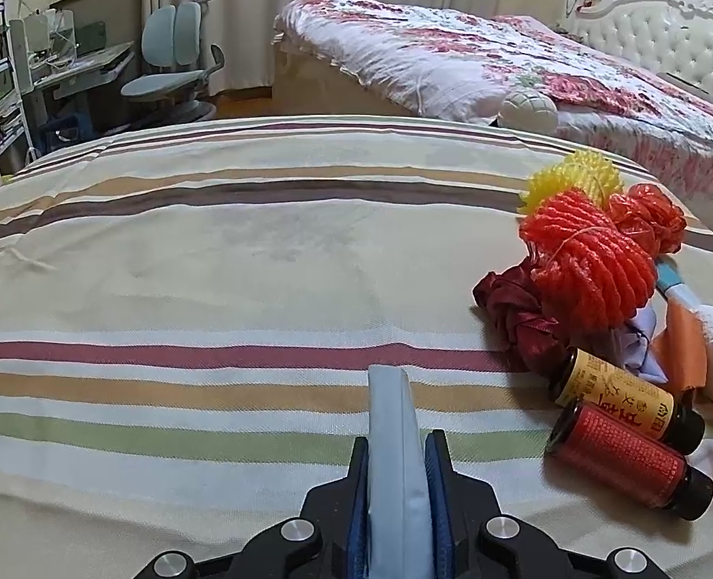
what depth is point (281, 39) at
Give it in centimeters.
175.7
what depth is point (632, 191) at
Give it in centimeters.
23.6
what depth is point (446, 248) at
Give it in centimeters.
22.8
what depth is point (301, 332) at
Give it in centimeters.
17.9
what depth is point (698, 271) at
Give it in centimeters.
23.8
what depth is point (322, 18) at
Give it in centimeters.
129.5
